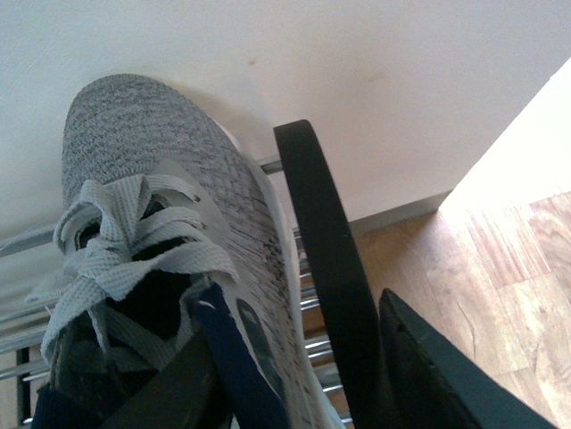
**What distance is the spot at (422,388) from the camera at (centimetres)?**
7.5 centimetres

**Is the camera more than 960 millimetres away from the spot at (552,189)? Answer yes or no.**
no

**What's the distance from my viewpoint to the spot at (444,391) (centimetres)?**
6.7 centimetres

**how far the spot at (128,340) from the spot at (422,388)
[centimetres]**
7.9 centimetres

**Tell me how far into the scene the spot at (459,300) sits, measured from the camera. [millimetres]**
622 millimetres

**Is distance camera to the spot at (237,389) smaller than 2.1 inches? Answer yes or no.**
no

